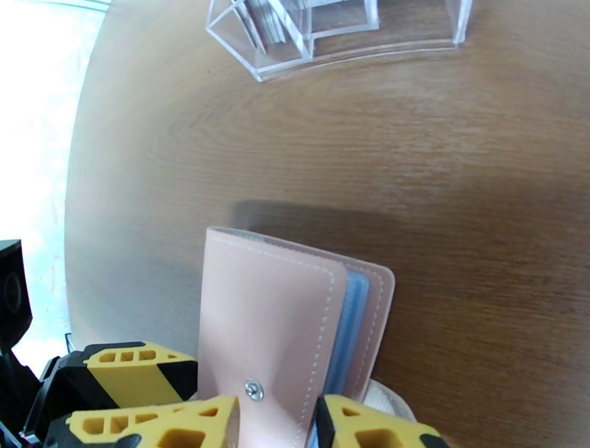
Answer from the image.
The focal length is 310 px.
Guess how far the spot at x=348, y=253 is from the lens.
(a) 42.1 centimetres (b) 11.1 centimetres (c) 21.6 centimetres

b

Guess how far the cards at x=268, y=23 is from the lens.
(a) 9.6 centimetres (b) 4.7 centimetres (c) 2.3 centimetres (d) 19.4 centimetres

a

Guess how far the spot at x=449, y=156 is from the lens.
(a) 8.6 centimetres (b) 3.9 centimetres

a

